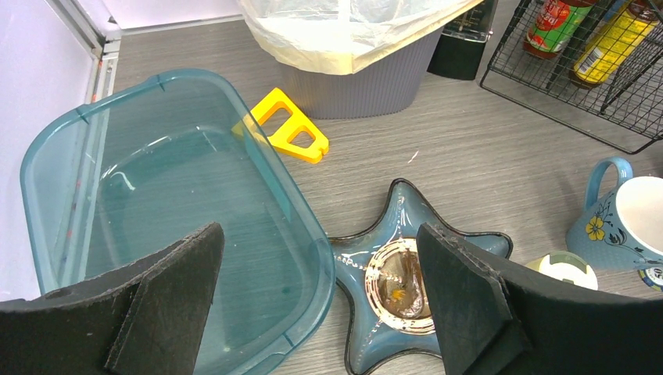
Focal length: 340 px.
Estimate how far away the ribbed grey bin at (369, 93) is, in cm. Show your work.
True size ≈ 18.6 cm
Edge pixels: (291, 98), (426, 68)
Size in the image = √((426 - 291)² + (98 - 68)²) = 138 px
Depth = focal length × true size / size in the image = 340 × 18.6 / 138 = 45.8 cm
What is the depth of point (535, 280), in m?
0.082
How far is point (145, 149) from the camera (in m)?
0.470
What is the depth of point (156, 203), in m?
0.439
